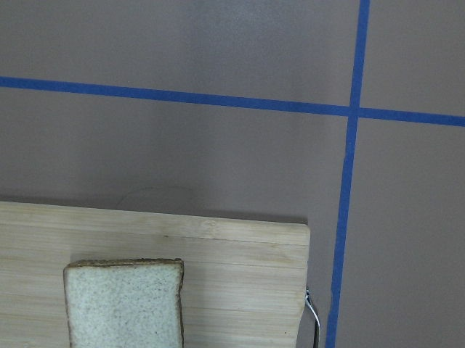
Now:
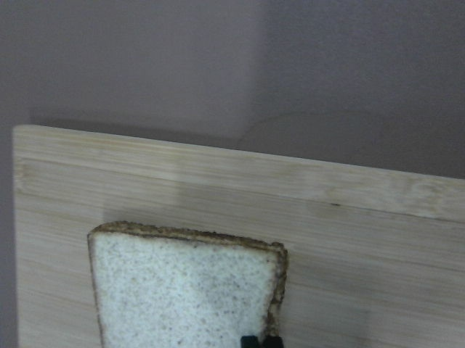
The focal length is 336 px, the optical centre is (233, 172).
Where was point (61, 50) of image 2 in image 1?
[2, 153]
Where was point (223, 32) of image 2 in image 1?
[105, 146]
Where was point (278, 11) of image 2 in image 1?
[134, 137]
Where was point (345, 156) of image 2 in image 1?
[173, 210]
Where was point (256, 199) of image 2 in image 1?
[125, 236]
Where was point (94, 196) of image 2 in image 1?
[25, 242]
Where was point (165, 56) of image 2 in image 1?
[71, 158]
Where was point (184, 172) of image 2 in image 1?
[83, 224]
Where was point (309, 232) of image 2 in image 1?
[154, 251]
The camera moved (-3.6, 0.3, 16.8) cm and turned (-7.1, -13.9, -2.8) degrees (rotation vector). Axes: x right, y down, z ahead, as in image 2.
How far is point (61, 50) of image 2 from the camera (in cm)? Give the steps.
In image 1: (2, 153)
Lens distortion: small
Corrected for the turn = (2, 153) rotated by (7.1, 13.9, 2.8) degrees = (106, 107)
Shift in y = 107 - 50 = 57 px
Pixels from centre = 107 - 172 = -65 px
Depth = (focal length * move down - pixels from centre * move ahead) / shift = (336 * 0.3 - (-65) * 16.8) / 57 = (100.8 - (-1092)) / 57 = 1192.8 / 57 = 20.9 cm
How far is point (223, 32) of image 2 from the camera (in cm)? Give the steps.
In image 1: (105, 146)
Lens distortion: small
Corrected for the turn = (105, 146) rotated by (7.1, 13.9, 2.8) degrees = (193, 102)
Shift in y = 102 - 32 = 70 px
Pixels from centre = 102 - 172 = -70 px
Depth = (focal length * move down - pixels from centre * move ahead) / shift = (336 * 0.3 - (-70) * 16.8) / 70 = (100.8 - (-1176)) / 70 = 1276.8 / 70 = 18.2 cm
